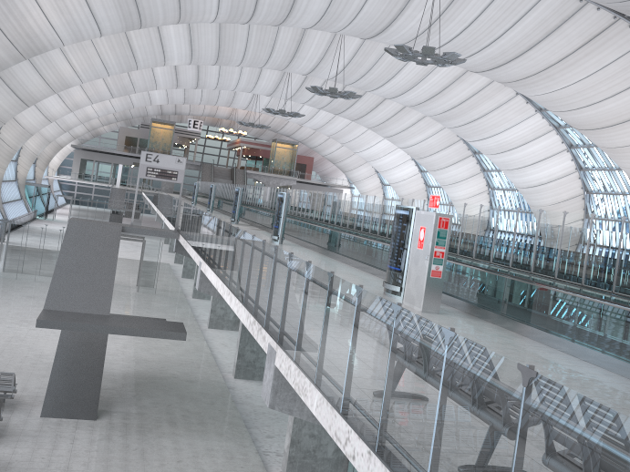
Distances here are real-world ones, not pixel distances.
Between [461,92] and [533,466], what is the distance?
61.0m

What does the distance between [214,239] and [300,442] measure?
6073mm

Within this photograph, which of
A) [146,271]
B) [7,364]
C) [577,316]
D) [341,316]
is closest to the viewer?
[341,316]

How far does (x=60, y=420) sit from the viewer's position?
2202cm

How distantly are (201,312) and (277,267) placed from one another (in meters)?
35.0

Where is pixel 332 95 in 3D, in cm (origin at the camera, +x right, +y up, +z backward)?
(122, 988, -5641)

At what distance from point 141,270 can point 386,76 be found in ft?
84.5

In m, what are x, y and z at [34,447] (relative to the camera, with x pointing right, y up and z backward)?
(-6.58, -4.97, -19.69)

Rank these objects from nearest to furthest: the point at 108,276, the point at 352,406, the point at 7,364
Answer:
the point at 352,406, the point at 108,276, the point at 7,364

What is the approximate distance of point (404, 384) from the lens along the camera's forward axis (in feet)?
17.5

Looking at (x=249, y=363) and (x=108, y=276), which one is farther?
(x=249, y=363)

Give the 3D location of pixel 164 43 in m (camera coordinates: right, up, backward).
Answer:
(-10.72, 13.80, -58.12)

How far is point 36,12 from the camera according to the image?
38990mm

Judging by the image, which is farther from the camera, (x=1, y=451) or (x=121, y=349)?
(x=121, y=349)

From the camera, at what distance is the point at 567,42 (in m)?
43.4

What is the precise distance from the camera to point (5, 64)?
42.3 meters

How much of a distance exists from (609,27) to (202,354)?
89.2 feet

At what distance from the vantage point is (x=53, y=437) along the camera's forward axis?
20567 millimetres

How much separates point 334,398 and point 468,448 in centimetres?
270

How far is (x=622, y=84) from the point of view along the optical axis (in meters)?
45.3

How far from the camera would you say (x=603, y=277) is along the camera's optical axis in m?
13.9

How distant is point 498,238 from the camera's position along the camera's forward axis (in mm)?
18093
